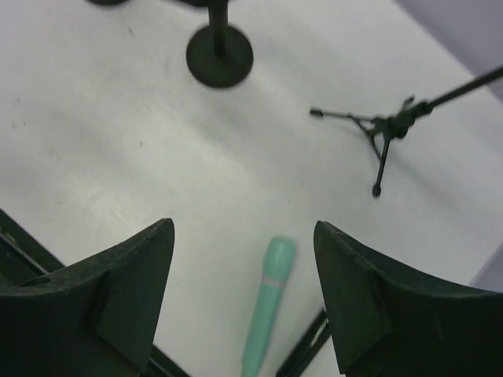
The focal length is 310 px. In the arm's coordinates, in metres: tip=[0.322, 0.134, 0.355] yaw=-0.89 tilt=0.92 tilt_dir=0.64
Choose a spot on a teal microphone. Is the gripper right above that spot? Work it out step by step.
Teal microphone: at (280, 255)
Going straight down, the gripper lands at: (233, 209)
Error right in the image ≈ 0.072 m
Error up in the image ≈ -0.069 m
Image right, in the arm's axes = (cos(yaw), sin(yaw)) = (cos(-0.89), sin(-0.89)) = (0.629, -0.777)
Image up, in the arm's axes = (-sin(yaw), cos(yaw)) = (0.777, 0.629)
Move = error right * image right + error up * image up = 0.072 * (0.629, -0.777) + (-0.069) * (0.777, 0.629) = (-0.008, -0.099) m
New position = tip + move = (0.322, 0.134) + (-0.008, -0.099) = (0.314, 0.035) m
Length of the move = sqrt((-0.008)^2 + (-0.099)^2) = 0.099 m
Lined up (within 0.02 m)? 0.099 >= 0.02, so no
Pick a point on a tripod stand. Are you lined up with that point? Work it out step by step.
Tripod stand: at (394, 127)
Going straight down, the gripper lands at: (233, 209)
Error right in the image ≈ 0.225 m
Error up in the image ≈ 0.119 m
Image right, in the arm's axes = (cos(yaw), sin(yaw)) = (cos(-0.89), sin(-0.89)) = (0.629, -0.777)
Image up, in the arm's axes = (-sin(yaw), cos(yaw)) = (0.777, 0.629)
Move = error right * image right + error up * image up = 0.225 * (0.629, -0.777) + 0.119 * (0.777, 0.629) = (0.234, -0.100) m
New position = tip + move = (0.322, 0.134) + (0.234, -0.100) = (0.556, 0.034) m
Length of the move = sqrt(0.234^2 + (-0.100)^2) = 0.254 m
Lined up (within 0.02 m)? 0.254 >= 0.02, so no
